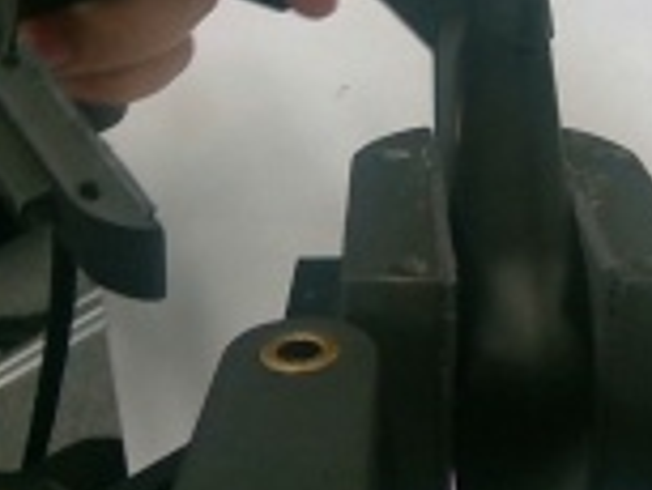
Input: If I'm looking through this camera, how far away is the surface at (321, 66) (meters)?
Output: 0.427 m
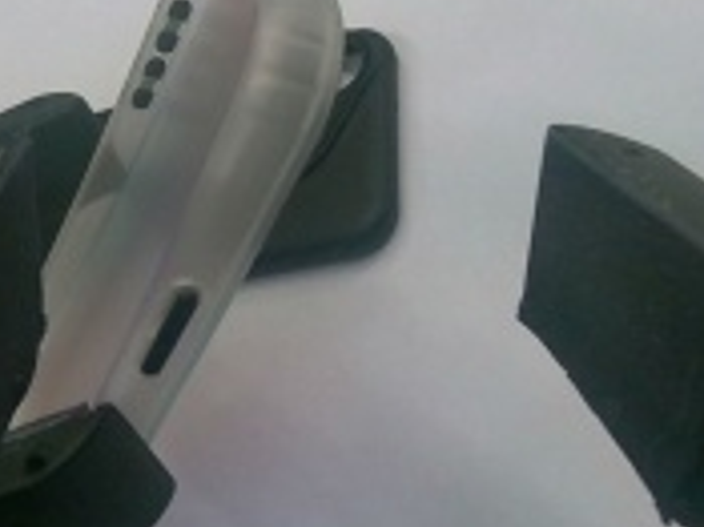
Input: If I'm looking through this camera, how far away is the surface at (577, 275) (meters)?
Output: 0.105 m
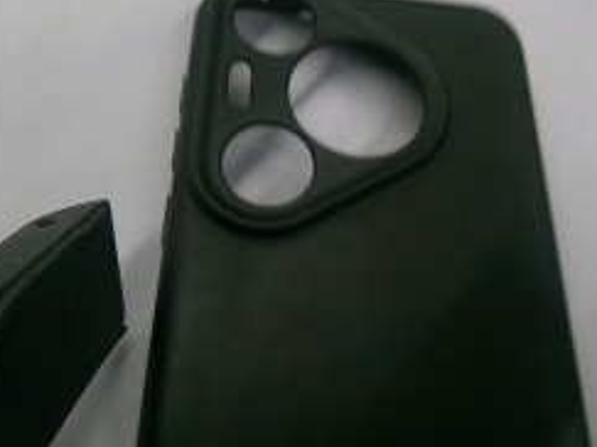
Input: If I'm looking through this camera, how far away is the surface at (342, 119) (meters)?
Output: 0.124 m
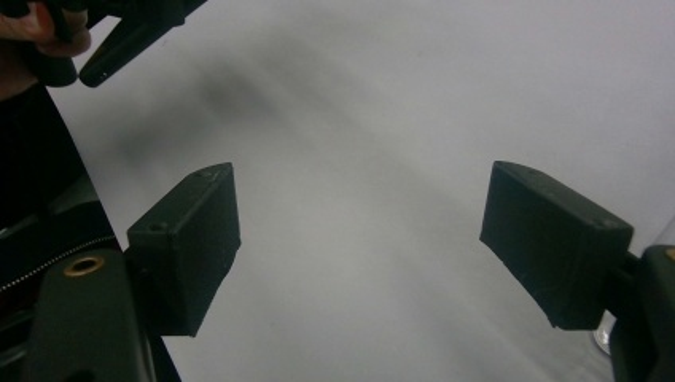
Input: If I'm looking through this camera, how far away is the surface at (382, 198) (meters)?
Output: 0.199 m
